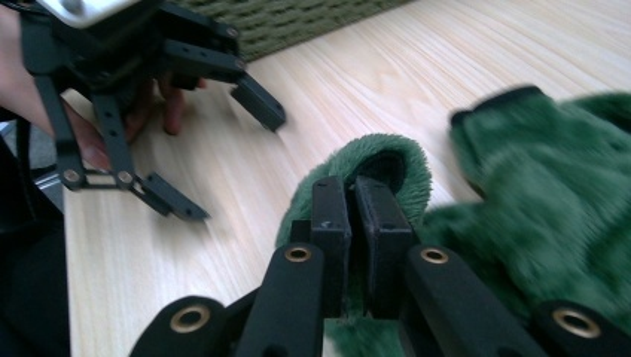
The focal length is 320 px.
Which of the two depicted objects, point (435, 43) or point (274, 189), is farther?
point (435, 43)

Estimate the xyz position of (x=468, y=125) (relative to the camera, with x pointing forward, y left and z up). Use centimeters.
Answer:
(18.0, -8.5, 2.9)

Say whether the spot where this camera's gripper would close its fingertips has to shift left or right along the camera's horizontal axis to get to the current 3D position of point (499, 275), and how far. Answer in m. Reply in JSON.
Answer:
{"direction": "right", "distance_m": 0.064}

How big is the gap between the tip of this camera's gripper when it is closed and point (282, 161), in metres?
0.114

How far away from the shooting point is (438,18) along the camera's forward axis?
29.2 centimetres

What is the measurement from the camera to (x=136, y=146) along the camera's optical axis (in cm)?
24.6

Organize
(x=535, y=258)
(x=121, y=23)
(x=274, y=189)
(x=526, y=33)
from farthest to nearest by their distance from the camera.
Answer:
(x=526, y=33) → (x=274, y=189) → (x=121, y=23) → (x=535, y=258)

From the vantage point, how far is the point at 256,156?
22.5cm

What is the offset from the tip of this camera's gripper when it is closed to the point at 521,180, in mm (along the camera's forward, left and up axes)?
(25, -80, 5)

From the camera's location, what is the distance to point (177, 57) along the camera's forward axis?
18.9cm

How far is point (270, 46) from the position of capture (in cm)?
28.4

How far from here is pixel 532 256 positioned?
0.409 feet

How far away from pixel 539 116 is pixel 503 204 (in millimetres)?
61

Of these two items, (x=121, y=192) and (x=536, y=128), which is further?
(x=121, y=192)

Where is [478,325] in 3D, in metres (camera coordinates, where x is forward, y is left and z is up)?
(0.048, -0.024, -0.022)

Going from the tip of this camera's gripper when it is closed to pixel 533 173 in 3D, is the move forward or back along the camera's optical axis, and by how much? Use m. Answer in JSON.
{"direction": "forward", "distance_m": 0.027}

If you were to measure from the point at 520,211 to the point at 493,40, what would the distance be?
196mm

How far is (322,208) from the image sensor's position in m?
0.080

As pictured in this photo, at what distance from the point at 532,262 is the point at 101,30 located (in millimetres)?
213

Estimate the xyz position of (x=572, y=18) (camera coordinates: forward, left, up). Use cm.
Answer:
(26.9, -21.6, 13.4)

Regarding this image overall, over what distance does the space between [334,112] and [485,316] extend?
0.204 metres

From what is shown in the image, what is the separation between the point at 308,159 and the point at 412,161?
0.121 metres

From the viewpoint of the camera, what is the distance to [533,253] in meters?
0.125

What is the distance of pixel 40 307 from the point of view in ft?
0.875

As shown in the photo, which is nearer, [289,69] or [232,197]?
[232,197]

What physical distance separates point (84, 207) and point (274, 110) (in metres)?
0.146

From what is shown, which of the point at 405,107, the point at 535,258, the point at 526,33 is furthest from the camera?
the point at 526,33
